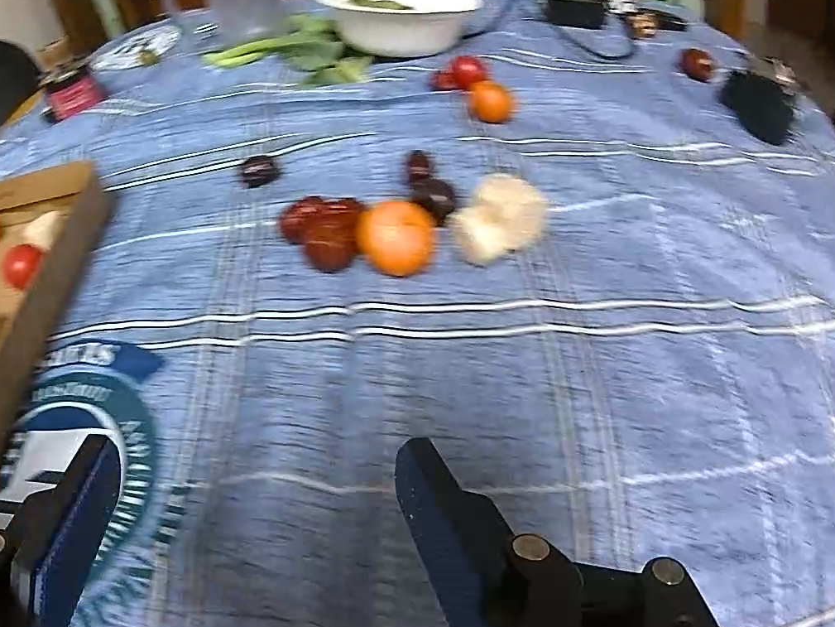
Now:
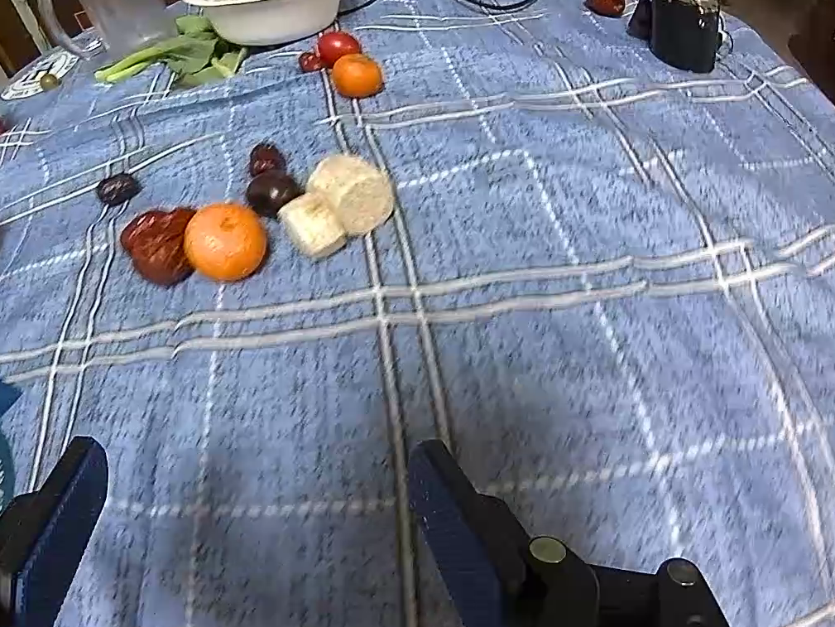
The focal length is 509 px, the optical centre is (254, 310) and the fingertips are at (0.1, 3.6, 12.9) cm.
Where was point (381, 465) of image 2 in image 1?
[555, 455]
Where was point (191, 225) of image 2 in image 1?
[366, 217]
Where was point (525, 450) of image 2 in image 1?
[662, 449]
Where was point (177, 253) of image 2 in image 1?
[350, 241]
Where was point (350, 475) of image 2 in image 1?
[531, 462]
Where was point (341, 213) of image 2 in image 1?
[510, 227]
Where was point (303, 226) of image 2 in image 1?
[475, 234]
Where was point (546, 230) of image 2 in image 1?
[668, 268]
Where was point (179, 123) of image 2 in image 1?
[315, 117]
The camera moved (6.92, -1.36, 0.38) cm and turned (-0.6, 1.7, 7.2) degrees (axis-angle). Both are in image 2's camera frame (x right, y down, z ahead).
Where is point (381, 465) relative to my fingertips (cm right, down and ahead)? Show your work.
In image 1: (555, 455)
Lens distortion: too large to triangulate
Depth by eye ~ 15.7 cm
Right of the camera ~ 4.2 cm
Down from the camera ~ 5.1 cm
From the fingertips = (right, down, depth) - fingertips = (4.2, 5.1, 15.7) - (0.1, 3.6, 12.9) = (4.1, 1.5, 2.8) cm
Between the fingers? no
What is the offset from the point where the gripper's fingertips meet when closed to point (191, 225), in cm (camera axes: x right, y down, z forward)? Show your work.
In image 1: (366, 217)
Lens distortion: small
With the camera's turn undone = (366, 217) rotated by (0.6, -1.7, -7.2) degrees = (338, 200)
Parallax in x = 338 - 191 = 147 px
Pixels from centre = 338 - 254 = 84 px
Depth = (focal length * move right - pixels from centre * move ahead) / parallax = (509 * 6.92 - 84 * 0.38) / 147 = (3522.28 - 31.92) / 147 = 3490.36 / 147 = 23.7 cm
Right of the camera = (x - centre x) * depth / focal length = (191 - 254) * 23.7 / 509 = -2.9 cm
Down from the camera = (y - centre y) * depth / focal length = (225 - 310) * 23.7 / 509 = -4.0 cm
From the fingertips = (right, down, depth) - fingertips = (-2.9, -4.0, 23.7) - (0.1, 3.6, 12.9) = (-3.0, -7.6, 10.8) cm
Between the fingers? no
